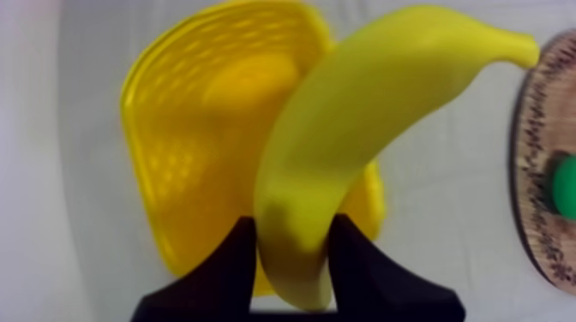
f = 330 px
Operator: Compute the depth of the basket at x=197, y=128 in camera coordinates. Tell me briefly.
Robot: Around 14 inches.
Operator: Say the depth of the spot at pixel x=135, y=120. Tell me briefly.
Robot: About 11 inches.
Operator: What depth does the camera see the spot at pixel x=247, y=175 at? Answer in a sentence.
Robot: It's 14 inches away.
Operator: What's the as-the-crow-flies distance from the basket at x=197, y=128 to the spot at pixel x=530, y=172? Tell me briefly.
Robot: approx 14 inches
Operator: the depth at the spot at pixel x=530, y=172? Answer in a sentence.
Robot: The spot at pixel x=530, y=172 sits about 11 inches away.
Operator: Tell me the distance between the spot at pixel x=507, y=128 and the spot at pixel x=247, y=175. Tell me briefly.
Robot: Roughly 11 inches in a straight line.
